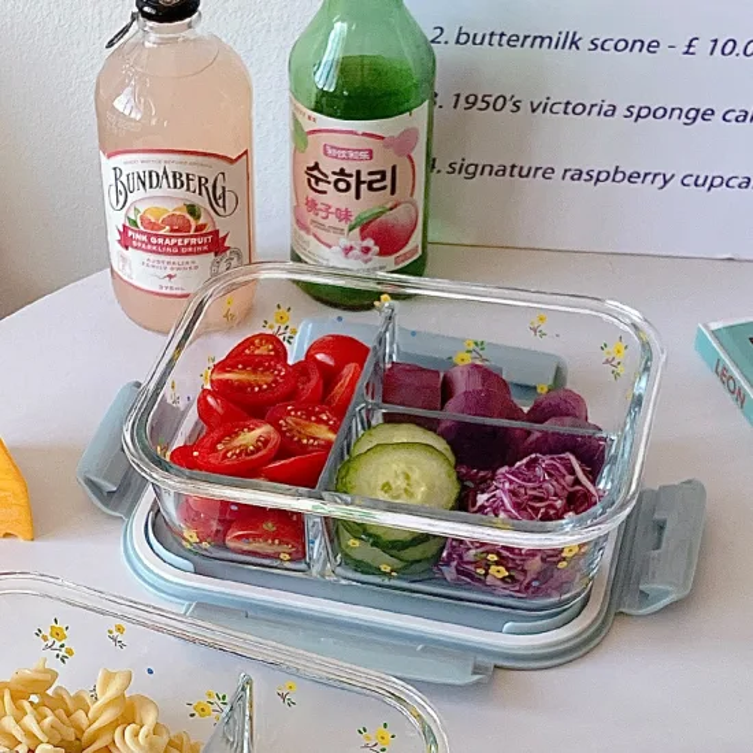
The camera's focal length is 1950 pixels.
Looking through the camera, the grey plastic clip at (x=111, y=462) is about 79 centimetres away.
The z-distance from the camera to the cucumber slice at (x=400, y=482) is 72 centimetres.
Comparing point (x=147, y=345) with the sliced tomato at (x=237, y=448), the nearer to the camera is the sliced tomato at (x=237, y=448).
The camera's distance to the blue-grey plastic latch at (x=358, y=646) comes out to 73 centimetres.
